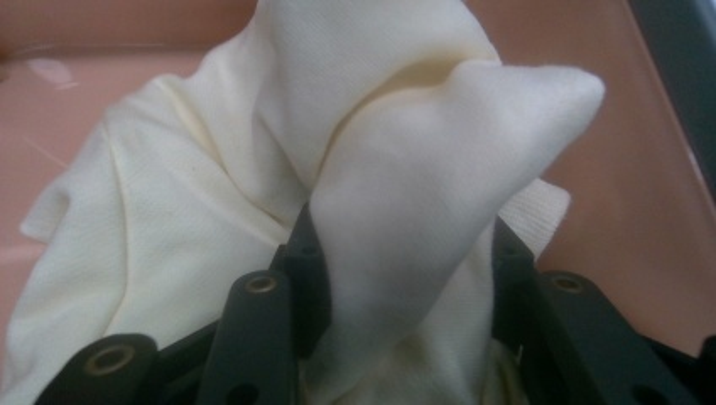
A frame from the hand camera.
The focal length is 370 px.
farther from lens, pixel [213, 63] or pixel [76, 95]	pixel [76, 95]
pixel [88, 179] depth (from camera)	0.093 metres
pixel [102, 296] distance to camera	0.089 metres
lens-to-pixel [115, 316] distance	0.089 metres
